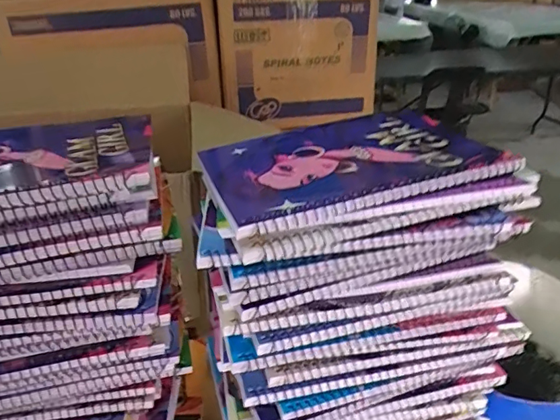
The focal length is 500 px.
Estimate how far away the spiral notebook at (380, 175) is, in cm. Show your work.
Edge pixels: (228, 220), (524, 158)
Actual size ≈ 22.7 cm
Apparent size = √((524 - 228)² + (220 - 158)²) = 302 px
Distance = focal length × actual size / apparent size = 500 × 22.7 / 302 = 37.6 cm
